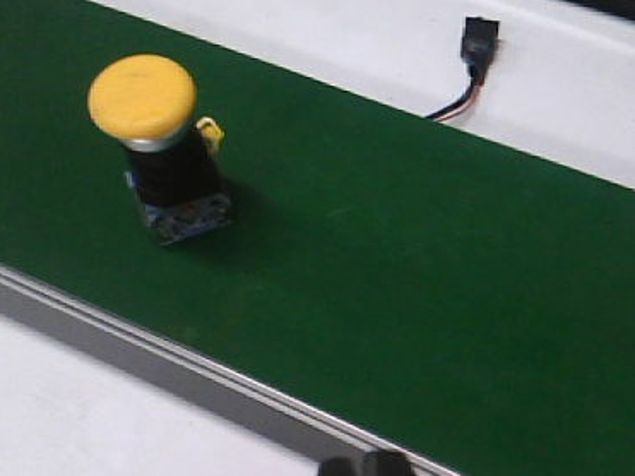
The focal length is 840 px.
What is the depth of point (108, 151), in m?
0.381
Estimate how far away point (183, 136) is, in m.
0.300
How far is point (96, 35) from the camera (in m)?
0.418
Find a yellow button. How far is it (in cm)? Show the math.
Location: (142, 98)
Edge pixels: (88, 97), (195, 97)
Apparent span = 195 − 88 = 107 px
True span ≈ 3.5 cm
Depth = focal length × true span ÷ apparent span = 840 × 3.5 ÷ 107 = 27.5 cm
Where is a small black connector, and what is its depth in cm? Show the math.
Location: (480, 33)
Edge pixels: (472, 78), (484, 19)
Apparent span = √((484 − 472)² + (78 − 19)²) = 60 px
True span ≈ 3.6 cm
Depth = focal length × true span ÷ apparent span = 840 × 3.6 ÷ 60 = 50.4 cm
